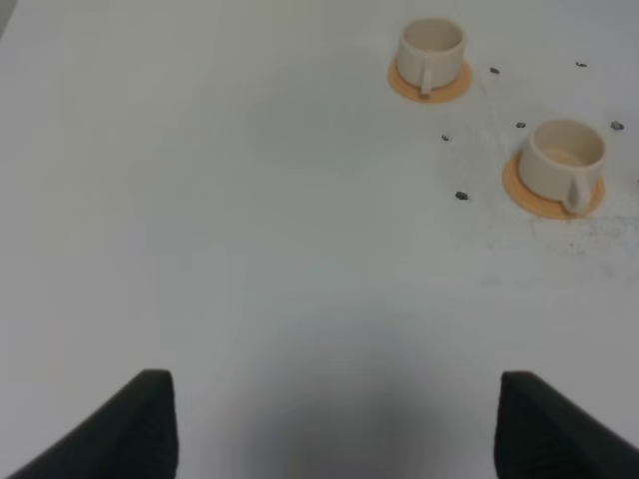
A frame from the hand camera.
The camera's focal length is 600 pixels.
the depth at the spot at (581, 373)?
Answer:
366 mm
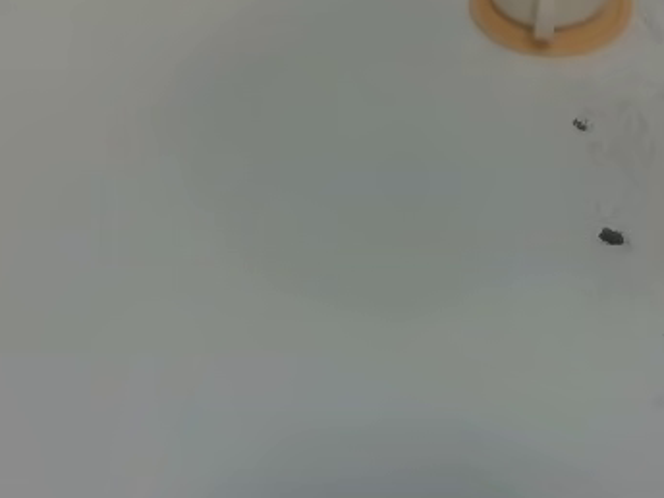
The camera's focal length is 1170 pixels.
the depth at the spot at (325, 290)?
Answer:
433 mm
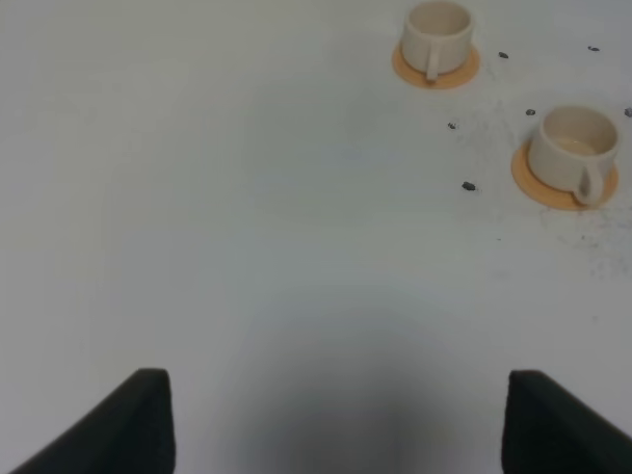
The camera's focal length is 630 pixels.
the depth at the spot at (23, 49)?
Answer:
540 mm
